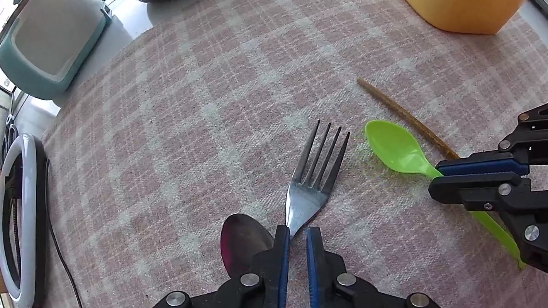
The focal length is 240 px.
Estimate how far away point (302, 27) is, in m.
0.167
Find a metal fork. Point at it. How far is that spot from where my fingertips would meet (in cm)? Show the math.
Where the fingertips would meet: at (295, 235), depth ≈ 13.1 cm
Metal fork: at (306, 198), depth ≈ 13.9 cm
Ahead = object depth - fingertip depth = 13.9 - 13.1 = 0.8 cm
Right of the fingertips ≈ 0.6 cm
Down from the fingertips ≈ -2.0 cm
Distance = sqrt(ahead^2 + right^2 + down^2) = sqrt(0.8^2 + 0.6^2 + (-2.0)^2) = 2.2 cm
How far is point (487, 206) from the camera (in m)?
0.088
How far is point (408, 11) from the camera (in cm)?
16.7
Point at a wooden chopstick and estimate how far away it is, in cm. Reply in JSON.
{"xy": [375, 92], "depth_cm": 14.9}
